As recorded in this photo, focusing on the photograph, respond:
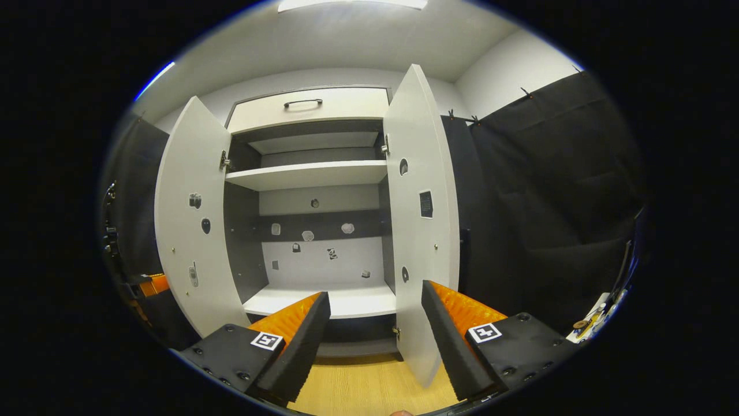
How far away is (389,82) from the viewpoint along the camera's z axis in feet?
2.566

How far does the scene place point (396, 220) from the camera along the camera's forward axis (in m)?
0.245

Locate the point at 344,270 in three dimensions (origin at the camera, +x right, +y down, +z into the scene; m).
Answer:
(-0.059, 0.149, 0.395)

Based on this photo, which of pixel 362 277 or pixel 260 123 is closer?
pixel 260 123

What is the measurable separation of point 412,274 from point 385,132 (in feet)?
0.735

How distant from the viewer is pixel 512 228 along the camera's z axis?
1.499ft

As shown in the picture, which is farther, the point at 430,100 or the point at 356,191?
the point at 356,191

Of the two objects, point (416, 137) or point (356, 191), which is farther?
point (356, 191)

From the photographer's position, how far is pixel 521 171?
1.343ft

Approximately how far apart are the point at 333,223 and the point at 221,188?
244 millimetres

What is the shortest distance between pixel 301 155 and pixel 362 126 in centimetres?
17.6

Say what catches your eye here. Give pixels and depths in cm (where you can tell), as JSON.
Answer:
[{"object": "wooden floor", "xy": [363, 393]}, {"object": "dark handle", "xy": [306, 101], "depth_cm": 23.2}, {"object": "white shoe cabinet", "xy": [309, 174], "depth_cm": 27.8}]

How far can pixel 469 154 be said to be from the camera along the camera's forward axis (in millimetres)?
528

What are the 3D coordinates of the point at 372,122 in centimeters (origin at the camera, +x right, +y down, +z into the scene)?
(0.2, -16.3, 26.4)

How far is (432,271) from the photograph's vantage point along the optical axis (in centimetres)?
14.4

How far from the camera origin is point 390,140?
0.771ft

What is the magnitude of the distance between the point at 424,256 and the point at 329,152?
0.339 metres

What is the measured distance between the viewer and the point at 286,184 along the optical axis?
12.88 inches
